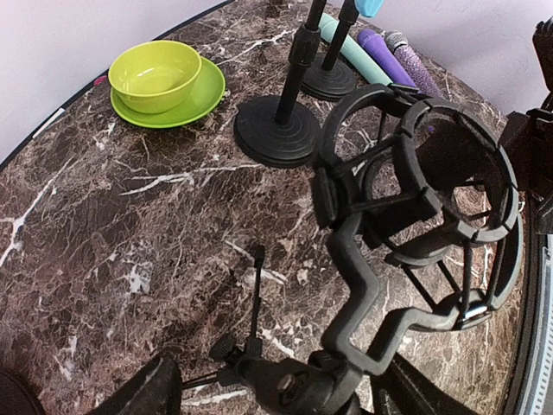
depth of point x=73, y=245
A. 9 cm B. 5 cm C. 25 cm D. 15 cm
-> C
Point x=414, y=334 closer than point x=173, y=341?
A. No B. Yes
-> A
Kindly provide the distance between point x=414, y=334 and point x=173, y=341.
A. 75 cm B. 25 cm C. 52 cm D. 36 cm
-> B
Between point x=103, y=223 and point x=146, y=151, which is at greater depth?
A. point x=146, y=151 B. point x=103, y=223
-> A
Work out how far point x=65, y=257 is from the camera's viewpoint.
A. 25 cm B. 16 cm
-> A
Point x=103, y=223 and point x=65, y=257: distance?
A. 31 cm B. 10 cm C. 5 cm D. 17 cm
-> C
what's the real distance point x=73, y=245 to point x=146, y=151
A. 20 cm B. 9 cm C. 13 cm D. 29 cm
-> C
